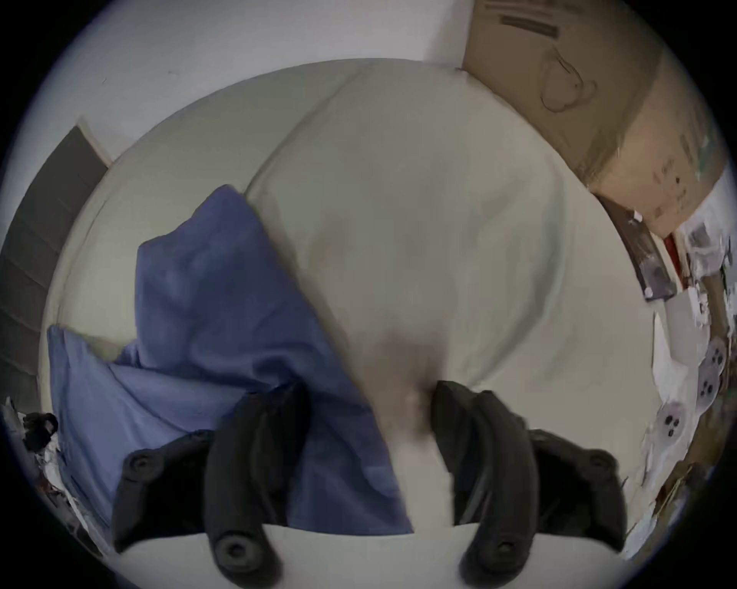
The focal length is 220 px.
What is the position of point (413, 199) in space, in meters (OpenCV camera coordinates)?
(0.031, -0.065, 0.138)

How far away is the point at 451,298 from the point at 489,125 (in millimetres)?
263

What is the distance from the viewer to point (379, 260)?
0.121 m

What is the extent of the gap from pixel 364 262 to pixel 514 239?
10.8 centimetres

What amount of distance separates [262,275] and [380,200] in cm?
8.9

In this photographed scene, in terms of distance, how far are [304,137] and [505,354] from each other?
242 millimetres

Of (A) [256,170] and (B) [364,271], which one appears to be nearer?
(B) [364,271]

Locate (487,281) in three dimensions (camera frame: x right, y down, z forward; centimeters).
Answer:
(7.1, -0.8, 11.7)

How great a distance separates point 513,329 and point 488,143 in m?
0.204

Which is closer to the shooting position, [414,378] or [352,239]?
[414,378]

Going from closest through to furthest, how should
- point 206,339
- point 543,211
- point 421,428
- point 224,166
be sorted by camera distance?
point 421,428, point 206,339, point 543,211, point 224,166

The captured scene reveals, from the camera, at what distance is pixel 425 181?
14.5 cm

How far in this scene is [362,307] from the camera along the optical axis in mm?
110

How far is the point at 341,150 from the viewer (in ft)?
0.525

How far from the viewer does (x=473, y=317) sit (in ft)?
0.359

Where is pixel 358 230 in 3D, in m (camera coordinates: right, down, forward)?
(-0.006, -0.039, 0.128)

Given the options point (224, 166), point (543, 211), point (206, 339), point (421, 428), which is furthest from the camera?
point (224, 166)

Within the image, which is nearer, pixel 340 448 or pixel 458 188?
pixel 340 448

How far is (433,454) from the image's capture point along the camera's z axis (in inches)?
3.35

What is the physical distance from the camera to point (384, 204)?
0.446 feet

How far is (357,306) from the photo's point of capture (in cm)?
11.0

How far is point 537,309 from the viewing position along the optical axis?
111 mm

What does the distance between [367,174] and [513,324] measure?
0.142m
